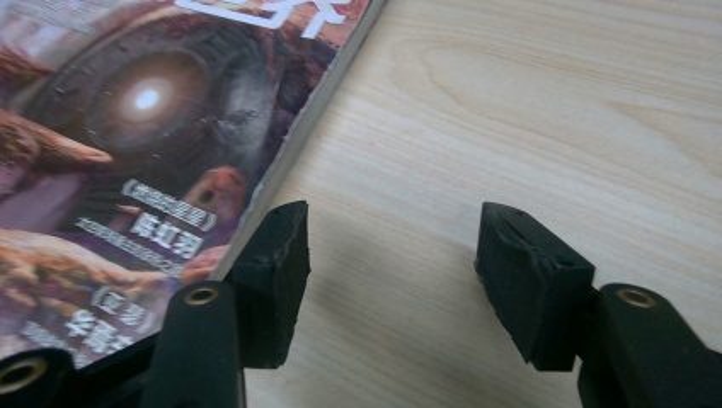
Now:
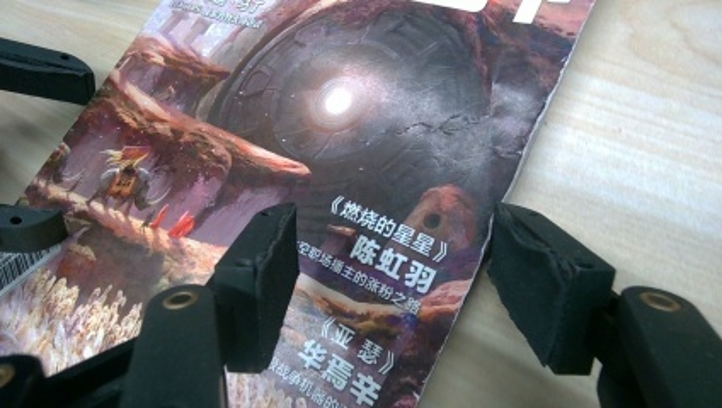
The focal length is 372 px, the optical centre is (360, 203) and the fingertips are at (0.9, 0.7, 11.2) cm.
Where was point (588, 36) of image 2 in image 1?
[361, 65]
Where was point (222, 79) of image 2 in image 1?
[43, 76]
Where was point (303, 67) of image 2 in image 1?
[122, 68]
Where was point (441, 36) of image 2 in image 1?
[243, 47]
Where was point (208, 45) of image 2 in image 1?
[37, 45]
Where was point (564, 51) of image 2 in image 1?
[330, 59]
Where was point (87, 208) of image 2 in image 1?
out of view
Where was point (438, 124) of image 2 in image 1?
[227, 118]
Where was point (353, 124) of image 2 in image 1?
[156, 118]
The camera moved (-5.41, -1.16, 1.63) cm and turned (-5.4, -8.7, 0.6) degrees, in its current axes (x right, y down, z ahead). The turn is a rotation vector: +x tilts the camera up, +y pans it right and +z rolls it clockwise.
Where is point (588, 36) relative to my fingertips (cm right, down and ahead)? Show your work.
Same point in image 1: (361, 65)
Lens distortion: small
With the camera's turn undone = (361, 65) rotated by (5.4, 8.7, -0.6) degrees = (417, 21)
Parallax in x = 417 - 588 = -171 px
Pixels from centre = 417 - 360 = 57 px
Depth = (focal length * move right - pixels from centre * move ahead) / parallax = (372 * (-5.41) - 57 * 1.63) / (-171) = (-2012.52 - 92.91) / (-171) = -2105.43 / (-171) = 12.3 cm
Right of the camera = (x - centre x) * depth / focal length = (588 - 360) * 12.3 / 372 = 7.5 cm
Down from the camera = (y - centre y) * depth / focal length = (36 - 203) * 12.3 / 372 = -5.5 cm
From the fingertips = (right, down, depth) - fingertips = (7.5, -5.5, 12.3) - (0.9, 0.7, 11.2) = (6.6, -6.2, 1.1) cm
Between the fingers? no
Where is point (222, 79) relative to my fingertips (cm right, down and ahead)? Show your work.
Same point in image 1: (43, 76)
Lens distortion: small
With the camera's turn undone = (43, 76) rotated by (5.4, 8.7, -0.6) degrees = (120, 55)
Parallax in x = 120 - 222 = -102 px
Pixels from centre = 120 - 360 = -240 px
Depth = (focal length * move right - pixels from centre * move ahead) / parallax = (372 * (-5.41) - (-240) * 1.63) / (-102) = (-2012.52 - (-391.2)) / (-102) = -1621.32 / (-102) = 15.9 cm
Right of the camera = (x - centre x) * depth / focal length = (222 - 360) * 15.9 / 372 = -5.9 cm
Down from the camera = (y - centre y) * depth / focal length = (79 - 203) * 15.9 / 372 = -5.3 cm
From the fingertips = (right, down, depth) - fingertips = (-5.9, -5.3, 15.9) - (0.9, 0.7, 11.2) = (-6.8, -6.0, 4.7) cm
Between the fingers? no
